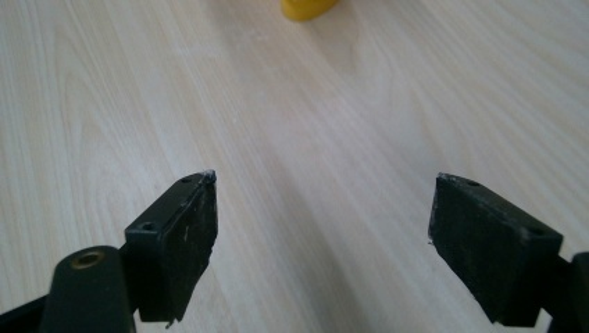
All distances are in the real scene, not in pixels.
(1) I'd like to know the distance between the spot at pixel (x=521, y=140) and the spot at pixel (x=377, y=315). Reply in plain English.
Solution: 0.128m or so.
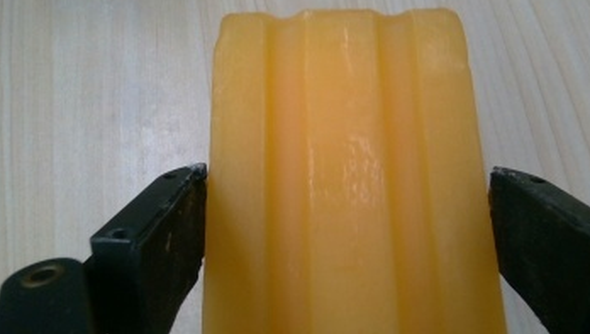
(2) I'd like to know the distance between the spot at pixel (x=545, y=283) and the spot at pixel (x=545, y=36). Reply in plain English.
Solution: 0.174m or so.
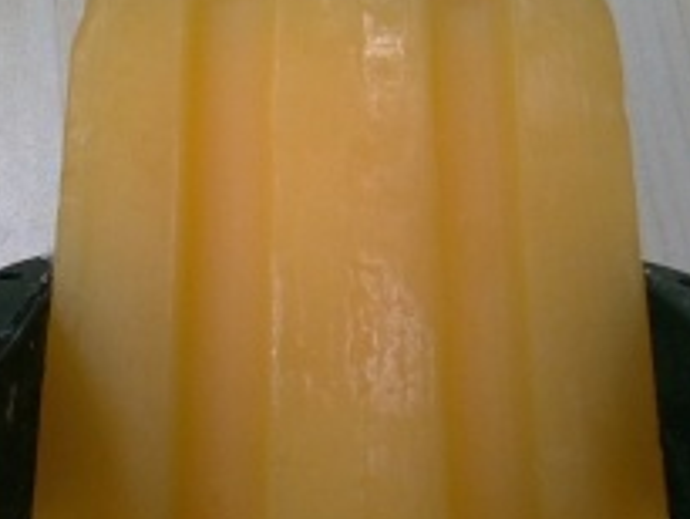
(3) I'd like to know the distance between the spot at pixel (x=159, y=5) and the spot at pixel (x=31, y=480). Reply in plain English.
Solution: 0.056m or so.
